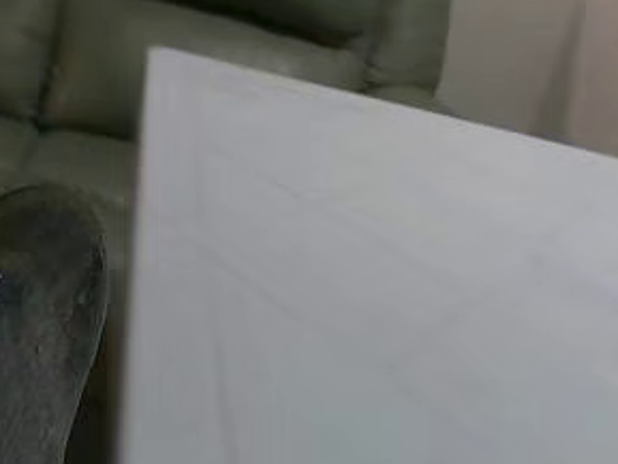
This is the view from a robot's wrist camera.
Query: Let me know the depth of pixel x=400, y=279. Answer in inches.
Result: 17.0
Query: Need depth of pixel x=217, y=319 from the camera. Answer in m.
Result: 0.341
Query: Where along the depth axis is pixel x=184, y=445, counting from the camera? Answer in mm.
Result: 267
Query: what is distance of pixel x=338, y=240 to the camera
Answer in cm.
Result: 45.3
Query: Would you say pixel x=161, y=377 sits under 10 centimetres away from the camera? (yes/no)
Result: No.
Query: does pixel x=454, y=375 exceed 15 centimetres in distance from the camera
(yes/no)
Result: Yes.
